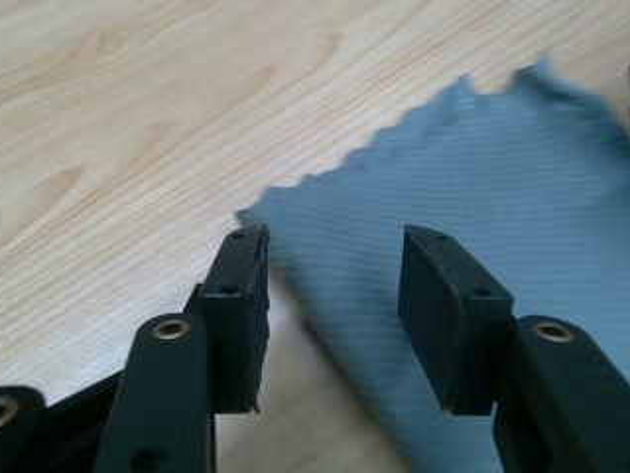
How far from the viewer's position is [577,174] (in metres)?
0.14

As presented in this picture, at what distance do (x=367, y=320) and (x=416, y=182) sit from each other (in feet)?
0.17

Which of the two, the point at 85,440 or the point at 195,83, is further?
the point at 195,83

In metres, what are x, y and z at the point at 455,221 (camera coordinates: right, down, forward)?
(0.041, -0.004, 0.127)

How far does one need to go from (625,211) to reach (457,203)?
5.5 cm

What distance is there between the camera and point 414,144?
0.504 feet

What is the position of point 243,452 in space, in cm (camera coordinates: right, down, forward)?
(-1.8, 5.5, 10.8)

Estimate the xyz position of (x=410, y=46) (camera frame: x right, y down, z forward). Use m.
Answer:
(0.039, -0.079, 0.179)

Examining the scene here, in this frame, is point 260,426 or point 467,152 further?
point 467,152

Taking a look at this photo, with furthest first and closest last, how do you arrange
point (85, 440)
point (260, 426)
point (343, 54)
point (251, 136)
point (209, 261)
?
point (343, 54) → point (251, 136) → point (209, 261) → point (260, 426) → point (85, 440)

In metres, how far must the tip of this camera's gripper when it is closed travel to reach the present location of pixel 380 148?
0.06

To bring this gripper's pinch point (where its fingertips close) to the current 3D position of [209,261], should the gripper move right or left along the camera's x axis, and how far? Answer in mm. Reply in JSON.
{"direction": "left", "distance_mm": 37}

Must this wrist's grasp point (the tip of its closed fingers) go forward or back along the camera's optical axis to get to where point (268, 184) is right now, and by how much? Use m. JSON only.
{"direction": "forward", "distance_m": 0.033}

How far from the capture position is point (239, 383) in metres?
0.07

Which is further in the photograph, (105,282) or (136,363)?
(105,282)

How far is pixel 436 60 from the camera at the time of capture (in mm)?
175

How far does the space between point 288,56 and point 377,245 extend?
0.10 m

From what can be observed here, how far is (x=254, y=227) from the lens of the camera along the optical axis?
98 mm

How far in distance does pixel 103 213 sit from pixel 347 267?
87mm

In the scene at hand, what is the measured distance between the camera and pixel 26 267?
132mm

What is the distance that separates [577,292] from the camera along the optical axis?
121 mm

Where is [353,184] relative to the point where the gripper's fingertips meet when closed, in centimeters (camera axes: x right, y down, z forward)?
(0.8, -2.4, 2.2)

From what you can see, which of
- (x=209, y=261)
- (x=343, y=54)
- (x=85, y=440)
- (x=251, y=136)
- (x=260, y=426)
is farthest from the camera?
(x=343, y=54)

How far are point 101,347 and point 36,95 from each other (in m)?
0.11

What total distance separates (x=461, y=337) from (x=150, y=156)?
126 mm

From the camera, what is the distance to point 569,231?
0.438 feet

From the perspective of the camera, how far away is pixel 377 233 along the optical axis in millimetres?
118
